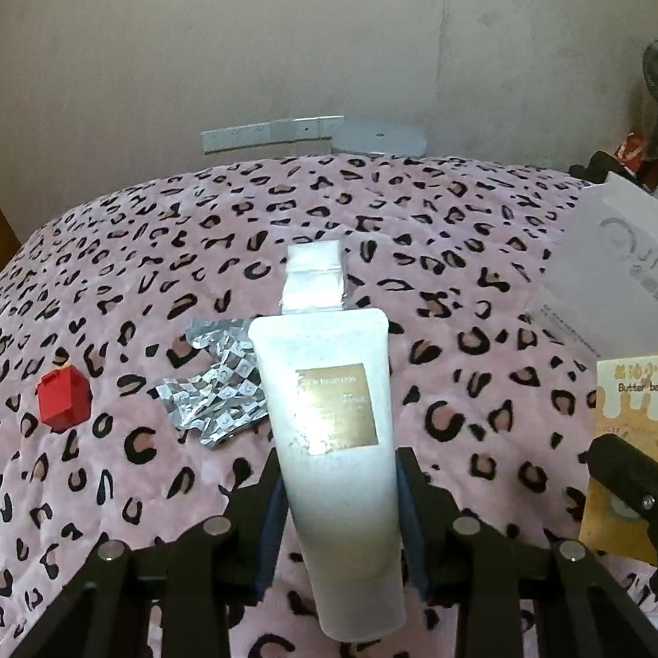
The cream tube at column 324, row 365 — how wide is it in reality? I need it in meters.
0.032 m
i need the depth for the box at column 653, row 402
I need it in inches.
3.7 in
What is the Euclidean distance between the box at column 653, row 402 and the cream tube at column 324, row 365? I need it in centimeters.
12.0 cm
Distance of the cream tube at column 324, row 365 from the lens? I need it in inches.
4.2 in
